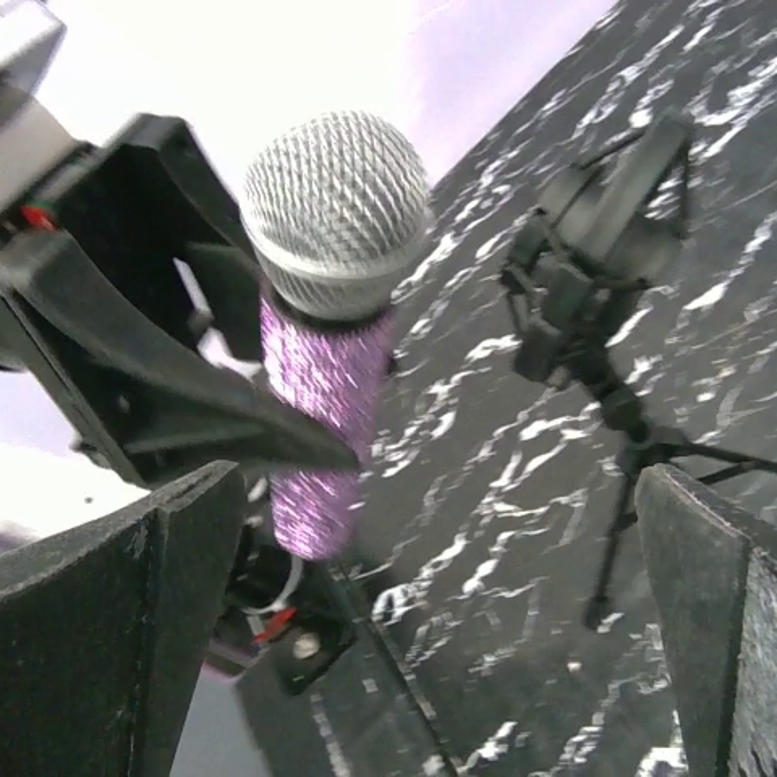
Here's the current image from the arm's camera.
**Question:** Suppose you trimmed away the right half of the picture. Would most of the thin black mic mount near column 590, row 254 remain?
**Answer:** no

**Question:** If the thin black mic mount near column 590, row 254 stays put and the purple glitter microphone near column 337, row 190 is nudged sideways toward it, is the purple glitter microphone near column 337, row 190 nudged right or left?
**Answer:** right

